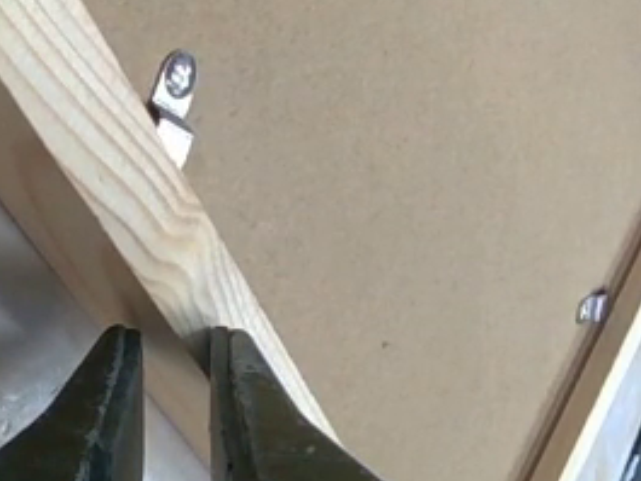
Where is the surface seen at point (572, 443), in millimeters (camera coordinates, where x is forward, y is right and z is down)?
(304, 68, 56)

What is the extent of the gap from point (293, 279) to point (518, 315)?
0.101m

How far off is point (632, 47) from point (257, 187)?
16.3cm

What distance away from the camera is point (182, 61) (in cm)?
15.4

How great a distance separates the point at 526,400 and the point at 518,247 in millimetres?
48

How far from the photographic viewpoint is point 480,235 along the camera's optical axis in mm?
247

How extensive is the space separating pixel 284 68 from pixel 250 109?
0.010 meters

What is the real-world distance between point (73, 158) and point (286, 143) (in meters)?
0.065

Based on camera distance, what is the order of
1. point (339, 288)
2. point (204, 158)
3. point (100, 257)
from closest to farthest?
point (100, 257) < point (204, 158) < point (339, 288)

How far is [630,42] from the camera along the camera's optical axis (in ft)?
0.973

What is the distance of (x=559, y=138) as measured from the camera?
272 millimetres

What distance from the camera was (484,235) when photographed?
0.817ft

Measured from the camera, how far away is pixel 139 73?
14.7 centimetres

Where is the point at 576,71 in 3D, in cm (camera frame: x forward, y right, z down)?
(27.2, 6.3, -4.3)

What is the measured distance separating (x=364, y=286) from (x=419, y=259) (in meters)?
0.021

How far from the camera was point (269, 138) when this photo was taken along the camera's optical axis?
0.176 meters

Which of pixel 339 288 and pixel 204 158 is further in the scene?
pixel 339 288

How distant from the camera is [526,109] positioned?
0.829ft

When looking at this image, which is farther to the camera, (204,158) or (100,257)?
(204,158)

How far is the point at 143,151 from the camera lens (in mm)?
128

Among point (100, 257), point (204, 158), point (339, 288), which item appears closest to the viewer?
point (100, 257)

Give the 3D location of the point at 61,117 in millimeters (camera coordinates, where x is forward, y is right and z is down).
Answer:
(116, -30, -14)
